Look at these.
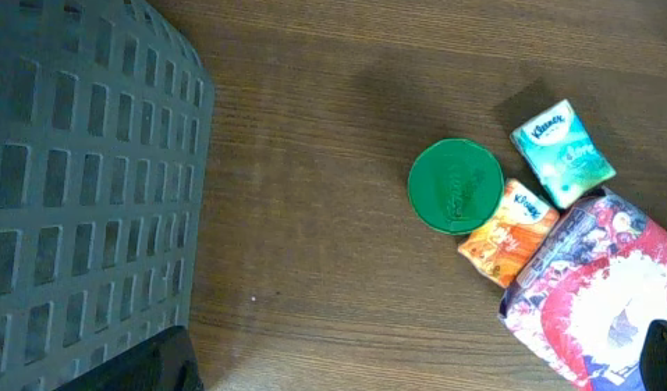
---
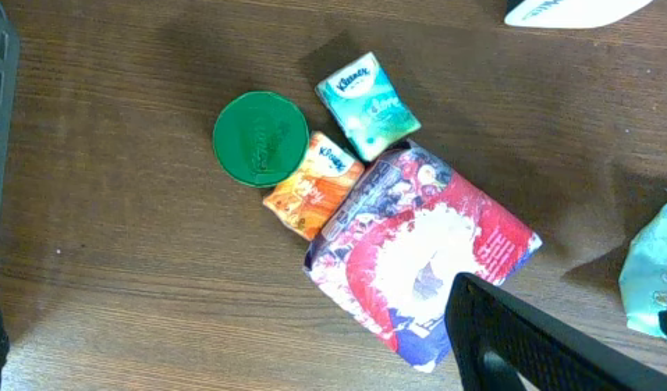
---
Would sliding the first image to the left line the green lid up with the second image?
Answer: yes
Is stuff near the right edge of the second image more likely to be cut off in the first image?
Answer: yes
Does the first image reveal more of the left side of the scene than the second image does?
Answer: yes
